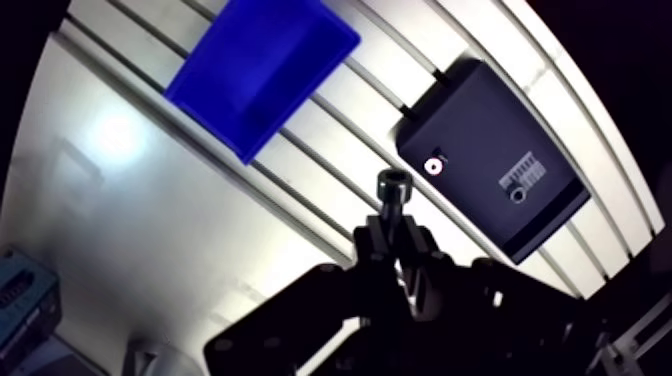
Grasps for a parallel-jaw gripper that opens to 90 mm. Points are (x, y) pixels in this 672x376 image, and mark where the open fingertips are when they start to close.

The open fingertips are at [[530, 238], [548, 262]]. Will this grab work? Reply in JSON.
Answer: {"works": false, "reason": "finger_hits_object"}

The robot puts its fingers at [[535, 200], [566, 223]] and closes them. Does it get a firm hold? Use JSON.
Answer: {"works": true}

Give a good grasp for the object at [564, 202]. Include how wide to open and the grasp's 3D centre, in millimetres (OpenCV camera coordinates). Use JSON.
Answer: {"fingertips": [[450, 213], [466, 198]], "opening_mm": 25, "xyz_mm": [151, 16, 405]}

